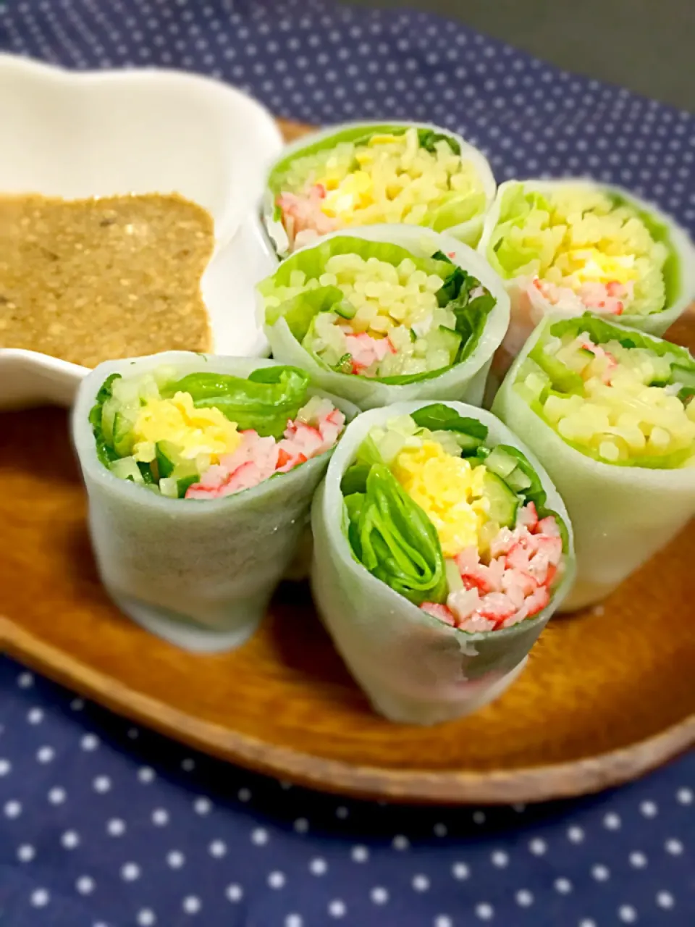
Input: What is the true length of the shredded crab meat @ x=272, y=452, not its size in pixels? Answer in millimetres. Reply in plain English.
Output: The overall length of the shredded crab meat @ x=272, y=452 works out to 31 mm.
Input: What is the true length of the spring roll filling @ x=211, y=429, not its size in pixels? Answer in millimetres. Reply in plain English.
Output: The overall length of the spring roll filling @ x=211, y=429 works out to 43 mm.
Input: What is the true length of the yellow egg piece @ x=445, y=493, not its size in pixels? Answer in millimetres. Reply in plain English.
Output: The overall length of the yellow egg piece @ x=445, y=493 works out to 20 mm.
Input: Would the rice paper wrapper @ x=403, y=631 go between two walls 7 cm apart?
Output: yep
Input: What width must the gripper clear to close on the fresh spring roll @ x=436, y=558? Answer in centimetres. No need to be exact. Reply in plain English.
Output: The width across the fresh spring roll @ x=436, y=558 works out to 4 cm.
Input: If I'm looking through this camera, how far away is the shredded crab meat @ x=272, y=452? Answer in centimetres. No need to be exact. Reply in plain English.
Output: Looking through the camera, the shredded crab meat @ x=272, y=452 is about 23 cm away.
